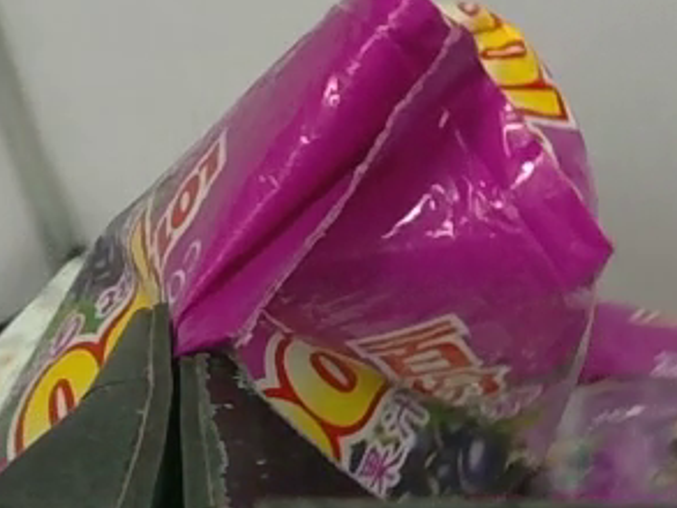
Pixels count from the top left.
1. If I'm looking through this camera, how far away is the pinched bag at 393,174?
13.9 cm.
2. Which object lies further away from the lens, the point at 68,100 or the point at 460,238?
The point at 68,100.
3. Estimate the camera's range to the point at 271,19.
79.2 cm.
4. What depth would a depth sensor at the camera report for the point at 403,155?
13.7 cm.
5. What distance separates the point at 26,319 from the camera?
101.2 cm.
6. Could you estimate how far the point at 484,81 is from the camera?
14.1 cm.
